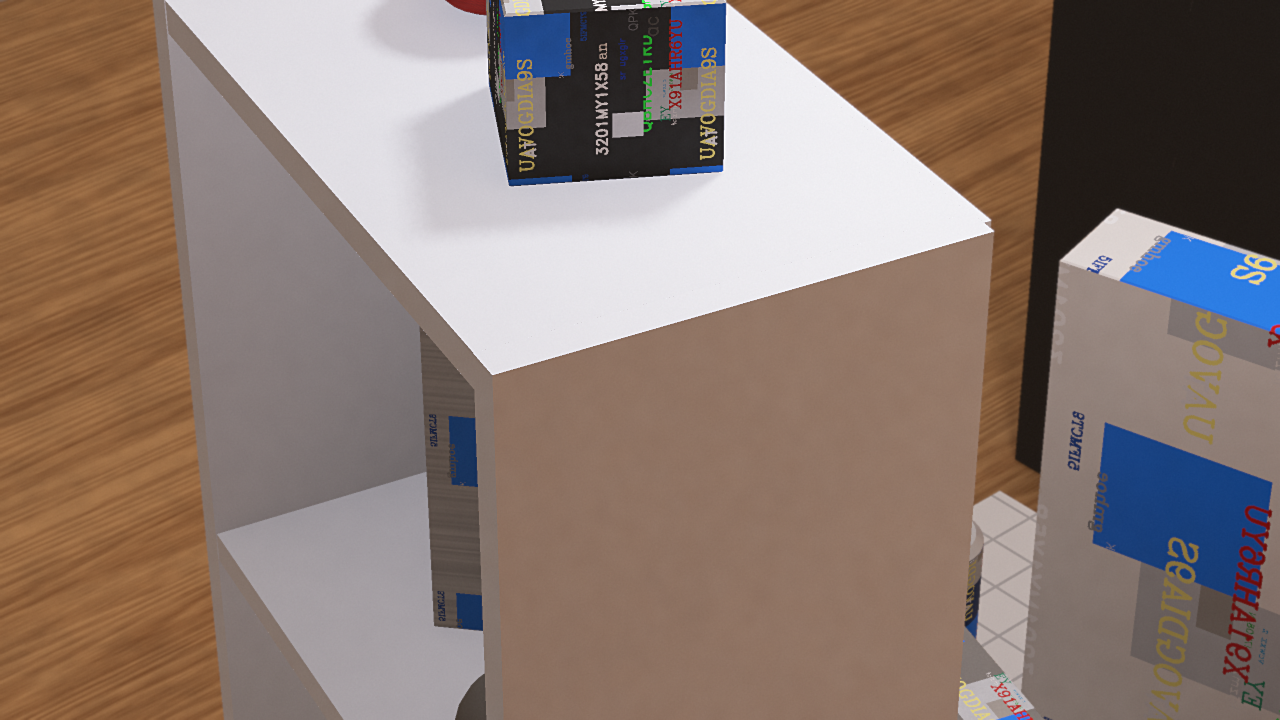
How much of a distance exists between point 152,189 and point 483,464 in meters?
2.751

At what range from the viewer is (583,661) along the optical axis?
1.000m

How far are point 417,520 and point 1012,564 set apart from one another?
0.514 meters

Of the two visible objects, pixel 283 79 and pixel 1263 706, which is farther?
pixel 1263 706

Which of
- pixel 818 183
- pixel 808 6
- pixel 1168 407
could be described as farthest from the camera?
pixel 808 6

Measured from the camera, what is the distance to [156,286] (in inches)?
135.91

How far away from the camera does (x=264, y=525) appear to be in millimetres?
1276

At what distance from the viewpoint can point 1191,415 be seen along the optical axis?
136.9 cm

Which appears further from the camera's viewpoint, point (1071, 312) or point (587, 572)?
point (1071, 312)

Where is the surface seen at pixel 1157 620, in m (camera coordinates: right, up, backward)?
(0.247, -0.124, -1.438)

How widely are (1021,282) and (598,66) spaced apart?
2.504m

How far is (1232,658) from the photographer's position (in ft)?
4.665

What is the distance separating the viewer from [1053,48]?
9.478ft

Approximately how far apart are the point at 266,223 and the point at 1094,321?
39.8 centimetres

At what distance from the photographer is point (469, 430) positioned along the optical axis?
1162 millimetres

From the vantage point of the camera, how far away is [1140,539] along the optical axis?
1421 mm

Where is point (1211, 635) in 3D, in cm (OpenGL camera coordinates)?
(27.0, -13.0, -142.3)
